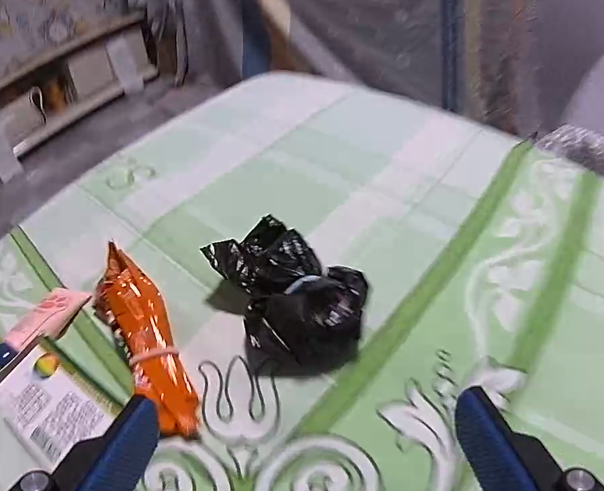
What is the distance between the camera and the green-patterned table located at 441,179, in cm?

37.8

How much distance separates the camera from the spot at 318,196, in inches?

14.7

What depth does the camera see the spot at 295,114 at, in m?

0.498

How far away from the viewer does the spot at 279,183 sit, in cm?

39.3

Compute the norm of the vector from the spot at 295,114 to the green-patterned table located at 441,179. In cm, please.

21.0

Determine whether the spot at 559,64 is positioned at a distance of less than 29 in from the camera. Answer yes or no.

No.

